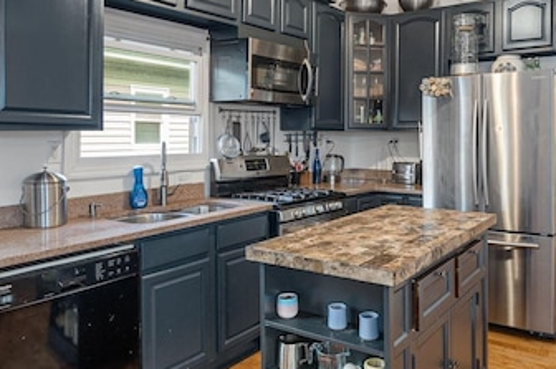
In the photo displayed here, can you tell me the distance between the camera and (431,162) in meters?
3.61

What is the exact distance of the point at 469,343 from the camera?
2.38 meters

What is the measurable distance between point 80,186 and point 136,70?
2.72 ft

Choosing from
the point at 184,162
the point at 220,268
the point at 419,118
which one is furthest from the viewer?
the point at 419,118

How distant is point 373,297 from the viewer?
1806 millimetres

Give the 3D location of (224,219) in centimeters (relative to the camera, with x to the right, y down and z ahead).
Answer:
(-30, 19, 291)

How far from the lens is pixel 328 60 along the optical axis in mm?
4220

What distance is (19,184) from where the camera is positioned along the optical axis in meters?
2.63

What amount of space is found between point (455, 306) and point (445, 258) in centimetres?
25

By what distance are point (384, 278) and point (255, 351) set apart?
1949 mm

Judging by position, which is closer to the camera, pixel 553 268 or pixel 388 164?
pixel 553 268

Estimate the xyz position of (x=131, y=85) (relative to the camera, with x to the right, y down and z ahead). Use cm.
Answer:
(-92, -65, 319)

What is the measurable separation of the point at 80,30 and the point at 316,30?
211cm

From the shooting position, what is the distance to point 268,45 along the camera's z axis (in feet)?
11.5

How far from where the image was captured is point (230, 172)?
3.69m

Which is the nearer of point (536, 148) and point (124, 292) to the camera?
point (124, 292)

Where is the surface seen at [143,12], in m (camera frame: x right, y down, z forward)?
(-0.83, -1.08, 3.06)

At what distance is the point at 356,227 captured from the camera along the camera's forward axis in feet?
7.47

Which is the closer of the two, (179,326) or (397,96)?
(179,326)

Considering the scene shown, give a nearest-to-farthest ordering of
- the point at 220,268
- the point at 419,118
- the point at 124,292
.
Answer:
the point at 124,292
the point at 220,268
the point at 419,118

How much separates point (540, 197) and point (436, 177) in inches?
29.2

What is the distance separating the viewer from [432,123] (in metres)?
3.57

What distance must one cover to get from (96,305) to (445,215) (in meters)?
1.74
